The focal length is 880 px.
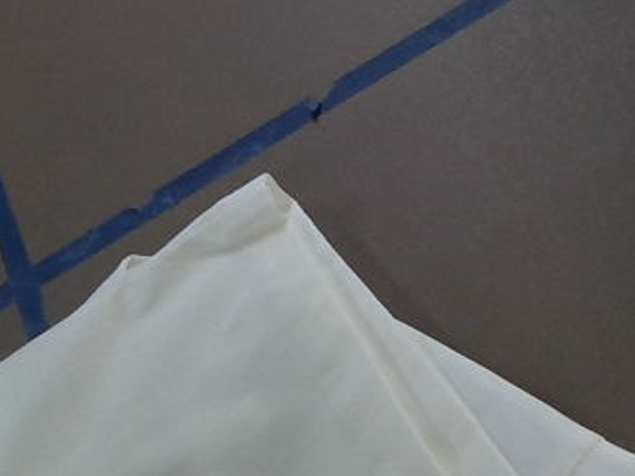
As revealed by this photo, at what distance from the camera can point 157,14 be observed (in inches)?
14.65

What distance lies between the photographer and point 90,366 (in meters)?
0.315

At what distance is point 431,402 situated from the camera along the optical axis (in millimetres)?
271

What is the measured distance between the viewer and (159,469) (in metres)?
0.293

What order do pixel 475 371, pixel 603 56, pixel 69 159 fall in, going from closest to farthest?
pixel 475 371, pixel 603 56, pixel 69 159

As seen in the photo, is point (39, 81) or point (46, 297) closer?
point (46, 297)

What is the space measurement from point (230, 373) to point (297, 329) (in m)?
0.026

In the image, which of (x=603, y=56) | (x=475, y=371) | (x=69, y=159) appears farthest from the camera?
(x=69, y=159)

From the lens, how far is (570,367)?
0.264m

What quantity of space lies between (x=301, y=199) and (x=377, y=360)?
6.7cm

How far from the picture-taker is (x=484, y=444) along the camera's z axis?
0.258 m

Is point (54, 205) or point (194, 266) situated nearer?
point (194, 266)

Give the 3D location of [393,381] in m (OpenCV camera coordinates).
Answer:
(0.024, 0.045, 0.278)

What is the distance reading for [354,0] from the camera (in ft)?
1.125

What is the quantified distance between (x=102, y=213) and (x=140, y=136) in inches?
1.32

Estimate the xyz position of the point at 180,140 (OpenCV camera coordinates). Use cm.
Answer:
(-5.2, -3.8, 34.3)

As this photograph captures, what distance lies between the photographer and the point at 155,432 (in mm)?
298

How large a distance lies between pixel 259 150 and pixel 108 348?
0.088 m

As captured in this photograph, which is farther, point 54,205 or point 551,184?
point 54,205

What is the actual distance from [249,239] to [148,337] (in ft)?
0.156

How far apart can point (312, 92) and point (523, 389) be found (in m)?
0.136

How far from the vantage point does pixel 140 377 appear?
0.308 meters

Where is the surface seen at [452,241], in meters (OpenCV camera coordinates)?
(0.045, 0.001, 0.291)
